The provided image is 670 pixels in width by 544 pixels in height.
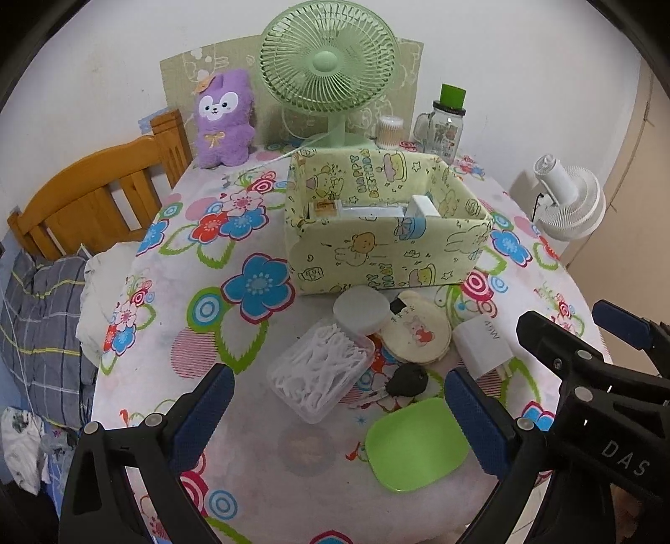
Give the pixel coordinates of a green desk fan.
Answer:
(329,70)

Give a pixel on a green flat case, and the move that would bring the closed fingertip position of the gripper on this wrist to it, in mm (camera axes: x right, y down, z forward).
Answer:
[416, 445], offset (65, 92, 48)

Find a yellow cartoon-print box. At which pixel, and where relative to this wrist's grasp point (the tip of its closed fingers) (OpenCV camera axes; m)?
(389, 247), offset (0.044, -0.074, 0.085)

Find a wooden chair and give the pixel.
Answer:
(96,188)

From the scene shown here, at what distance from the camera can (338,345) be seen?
0.722 feet

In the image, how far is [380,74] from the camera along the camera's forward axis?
0.279 m

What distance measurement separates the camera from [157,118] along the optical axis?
370 millimetres

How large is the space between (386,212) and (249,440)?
1.047 ft

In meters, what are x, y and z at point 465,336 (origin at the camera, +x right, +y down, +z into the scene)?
(0.121, 0.042, 0.222)

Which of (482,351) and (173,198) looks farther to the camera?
(173,198)

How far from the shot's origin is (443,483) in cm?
16.1

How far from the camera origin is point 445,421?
7.50 inches

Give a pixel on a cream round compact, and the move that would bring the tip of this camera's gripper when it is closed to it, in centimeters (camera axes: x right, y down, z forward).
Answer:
(416, 332), offset (7.6, 0.4, 11.0)

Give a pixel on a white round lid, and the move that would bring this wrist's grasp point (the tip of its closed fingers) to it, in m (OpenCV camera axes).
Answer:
(361, 312), offset (0.022, -0.016, 0.109)

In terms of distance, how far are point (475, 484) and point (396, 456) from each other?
8.6 centimetres

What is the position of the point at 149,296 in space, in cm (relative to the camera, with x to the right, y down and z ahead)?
(-24.0, 0.4, 26.4)

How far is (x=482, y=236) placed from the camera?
219mm

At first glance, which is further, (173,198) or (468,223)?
(173,198)

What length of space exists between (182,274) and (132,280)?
3.59 inches

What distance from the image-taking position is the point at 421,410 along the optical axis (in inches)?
7.79

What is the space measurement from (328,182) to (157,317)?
273 mm

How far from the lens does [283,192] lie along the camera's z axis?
0.395m

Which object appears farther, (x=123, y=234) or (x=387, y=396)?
(x=123, y=234)
